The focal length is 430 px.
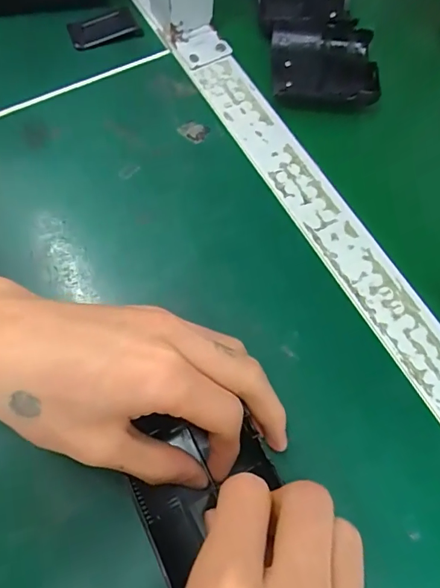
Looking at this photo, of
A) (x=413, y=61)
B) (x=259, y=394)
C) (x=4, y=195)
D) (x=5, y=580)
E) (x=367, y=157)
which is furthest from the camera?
(x=367, y=157)

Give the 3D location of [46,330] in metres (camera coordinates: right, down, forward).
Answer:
(-0.074, 0.016, 0.184)

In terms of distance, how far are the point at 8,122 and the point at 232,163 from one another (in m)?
0.166

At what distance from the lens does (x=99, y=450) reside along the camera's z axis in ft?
0.619

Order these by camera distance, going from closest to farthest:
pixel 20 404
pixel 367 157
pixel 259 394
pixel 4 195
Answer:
pixel 20 404 < pixel 259 394 < pixel 4 195 < pixel 367 157

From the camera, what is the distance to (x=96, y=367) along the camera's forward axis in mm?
174

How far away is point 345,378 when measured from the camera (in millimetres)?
258

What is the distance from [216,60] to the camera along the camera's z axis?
34.4 cm

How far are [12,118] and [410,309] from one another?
0.309 m

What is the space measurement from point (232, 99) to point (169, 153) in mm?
71

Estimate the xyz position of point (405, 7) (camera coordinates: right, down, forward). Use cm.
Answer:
(22.7, -35.0, 52.8)

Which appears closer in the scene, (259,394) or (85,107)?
(259,394)

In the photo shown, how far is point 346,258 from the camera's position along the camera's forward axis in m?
0.288

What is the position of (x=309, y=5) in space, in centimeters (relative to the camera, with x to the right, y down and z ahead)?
(7.6, -24.3, 36.5)

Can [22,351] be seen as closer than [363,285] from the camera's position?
Yes

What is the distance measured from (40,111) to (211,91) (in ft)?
0.422

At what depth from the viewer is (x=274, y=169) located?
31.1cm

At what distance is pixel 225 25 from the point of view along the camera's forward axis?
1.180 ft

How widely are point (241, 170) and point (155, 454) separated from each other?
8.02 inches

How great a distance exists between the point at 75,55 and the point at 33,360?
0.263 metres

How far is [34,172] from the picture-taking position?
30.3 centimetres

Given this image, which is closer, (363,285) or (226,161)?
(363,285)

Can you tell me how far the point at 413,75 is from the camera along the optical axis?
619 mm
